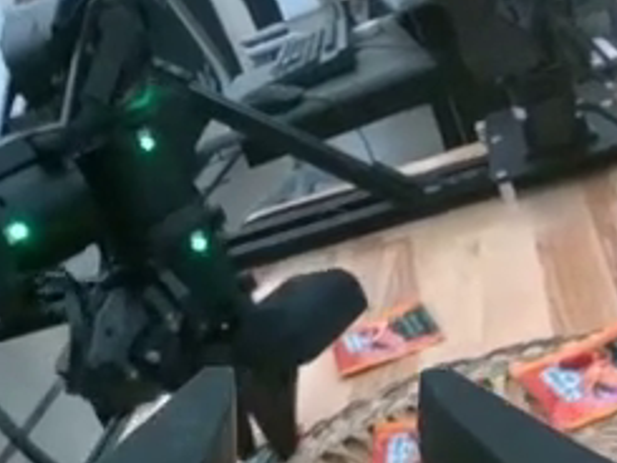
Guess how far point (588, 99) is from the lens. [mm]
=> It's 747 millimeters away.
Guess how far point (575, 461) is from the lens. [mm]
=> It's 79 millimeters away.
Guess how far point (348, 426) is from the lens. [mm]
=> It's 488 millimeters away.
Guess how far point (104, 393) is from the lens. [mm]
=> It's 372 millimeters away.
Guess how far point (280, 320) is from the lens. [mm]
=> It's 377 millimeters away.
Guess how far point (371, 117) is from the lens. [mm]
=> It's 1118 millimeters away.
